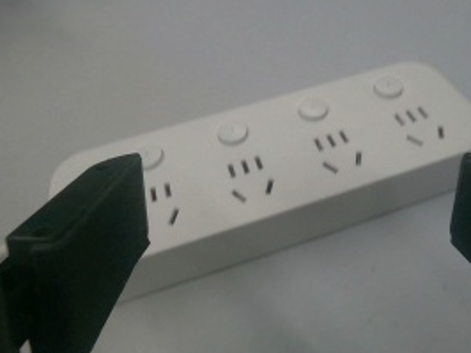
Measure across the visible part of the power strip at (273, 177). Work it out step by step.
Real size ≈ 7.1 cm
Endpoints: (251, 106), (294, 243)
Size in the image = √((294 - 251)² + (243 - 106)²) = 144 px
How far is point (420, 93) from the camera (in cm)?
19.5
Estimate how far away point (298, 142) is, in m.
0.180
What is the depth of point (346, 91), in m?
0.201
